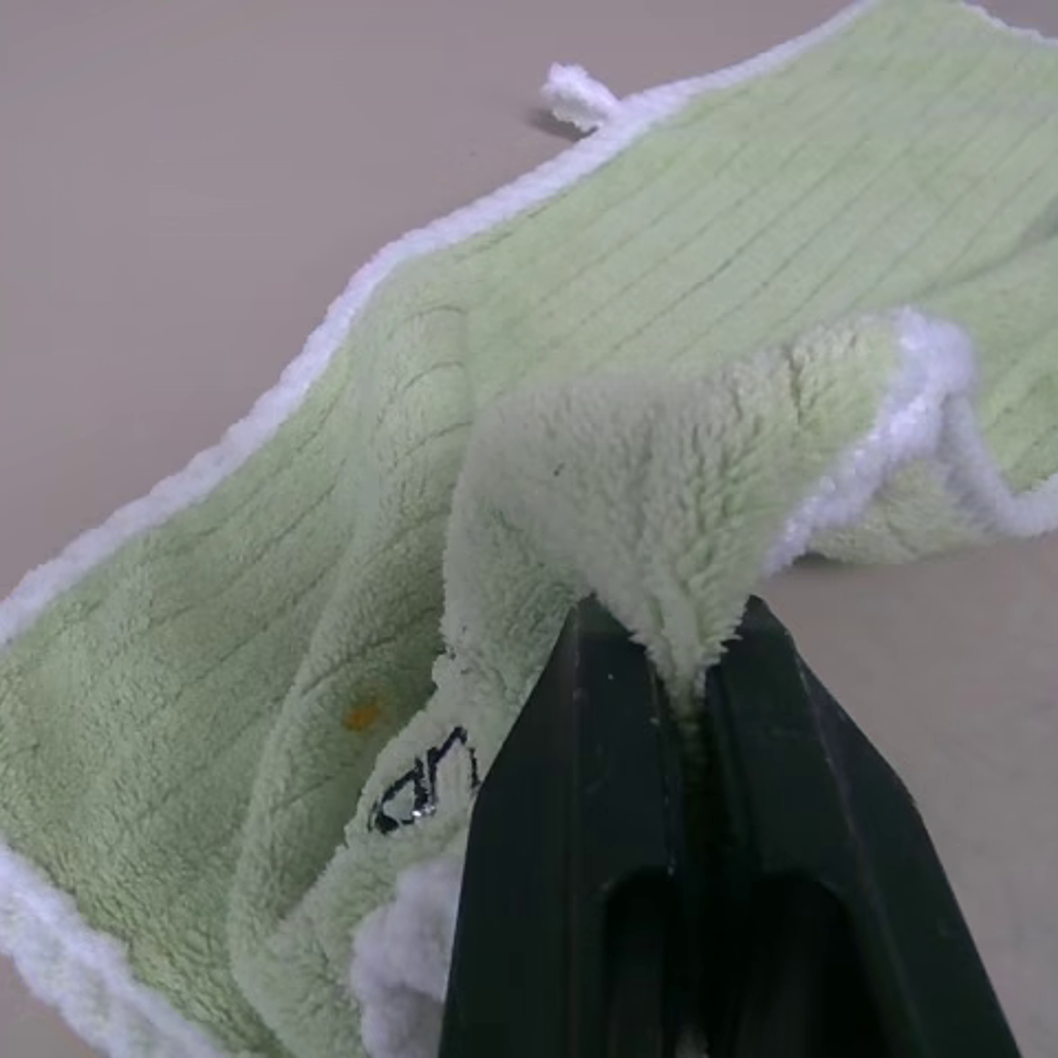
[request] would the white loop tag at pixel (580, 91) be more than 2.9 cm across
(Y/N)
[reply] N.
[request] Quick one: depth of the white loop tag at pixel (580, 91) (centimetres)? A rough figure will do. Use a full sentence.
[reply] The z-distance from the camera to the white loop tag at pixel (580, 91) is 21 cm.
